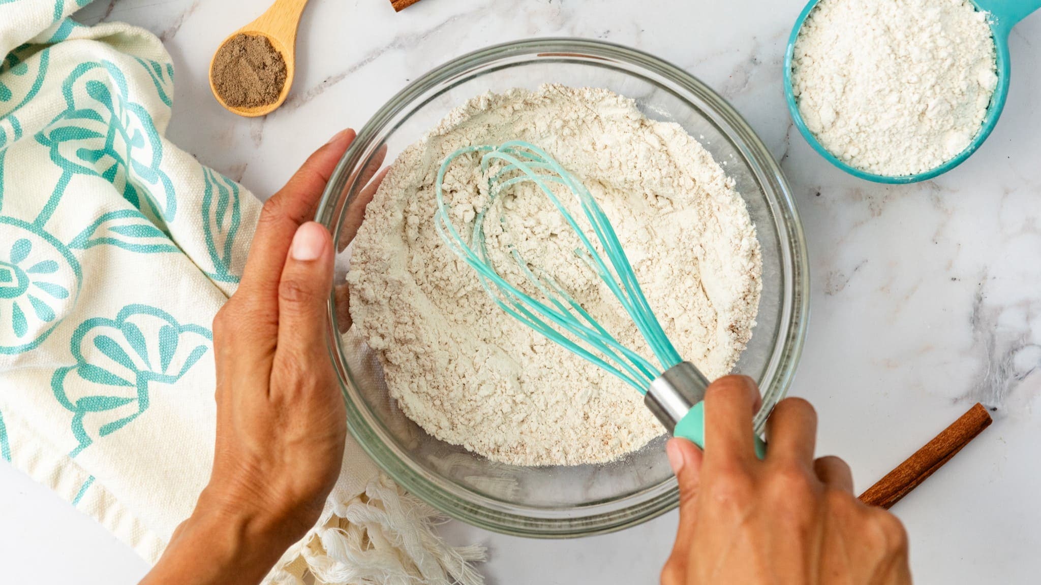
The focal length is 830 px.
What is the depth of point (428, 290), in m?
0.394
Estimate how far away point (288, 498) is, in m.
0.352
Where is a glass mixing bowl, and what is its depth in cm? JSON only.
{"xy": [563, 484], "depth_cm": 39.4}
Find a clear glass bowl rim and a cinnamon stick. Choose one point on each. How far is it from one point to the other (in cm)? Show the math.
Clear glass bowl rim: at (607, 508), depth ≈ 38.2 cm
Cinnamon stick: at (927, 459), depth ≈ 41.2 cm
Difference across the image ≈ 16.4 cm
Depth difference = 41.2 - 38.2 = 3.0 cm
Straight-line distance = √(difference across the image² + depth difference²) = √(16.4² + 3.0²) = 16.7 cm
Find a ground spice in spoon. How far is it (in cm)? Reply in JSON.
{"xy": [249, 71], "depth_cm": 41.6}
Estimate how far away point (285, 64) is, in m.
0.418
